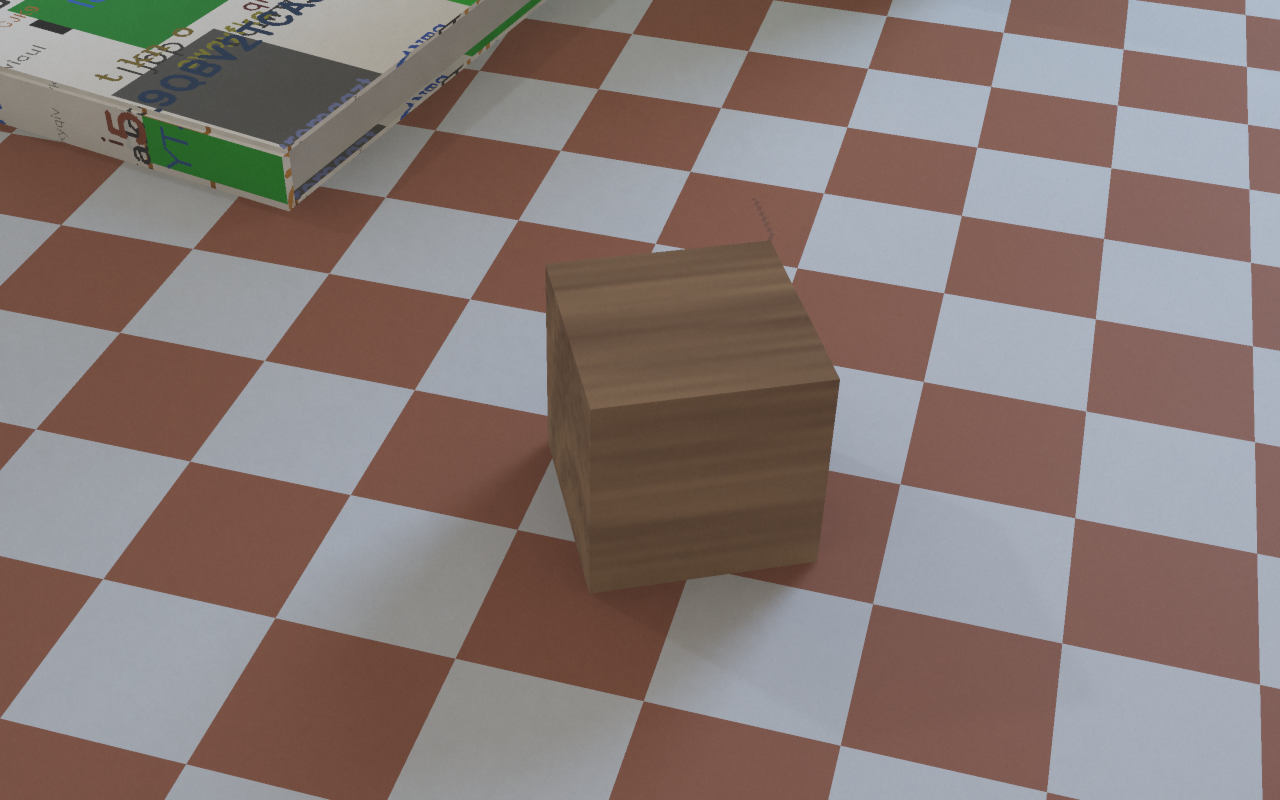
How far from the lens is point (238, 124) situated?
288 mm

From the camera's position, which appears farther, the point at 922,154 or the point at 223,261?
the point at 922,154

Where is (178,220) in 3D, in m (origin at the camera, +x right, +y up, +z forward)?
(-0.079, 0.031, 0.286)

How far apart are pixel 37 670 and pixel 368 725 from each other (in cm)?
4.3

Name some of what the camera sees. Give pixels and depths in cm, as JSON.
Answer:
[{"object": "block", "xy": [687, 414], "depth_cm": 20.3}]

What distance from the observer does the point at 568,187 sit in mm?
297

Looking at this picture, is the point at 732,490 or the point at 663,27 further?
the point at 663,27

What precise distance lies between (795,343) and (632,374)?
0.022 m

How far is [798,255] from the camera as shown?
282mm

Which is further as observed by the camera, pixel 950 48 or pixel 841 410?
pixel 950 48

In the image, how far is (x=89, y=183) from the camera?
0.294 m

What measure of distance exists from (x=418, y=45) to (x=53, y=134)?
0.068 meters

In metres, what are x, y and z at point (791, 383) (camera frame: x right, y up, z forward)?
(0.018, 0.002, 0.204)

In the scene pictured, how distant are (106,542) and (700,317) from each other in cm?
8.5

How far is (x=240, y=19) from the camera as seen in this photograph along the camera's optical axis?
1.045 feet

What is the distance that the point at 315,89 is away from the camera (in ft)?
0.978

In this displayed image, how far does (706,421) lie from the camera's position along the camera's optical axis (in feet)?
0.672

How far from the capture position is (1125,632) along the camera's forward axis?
0.216 meters
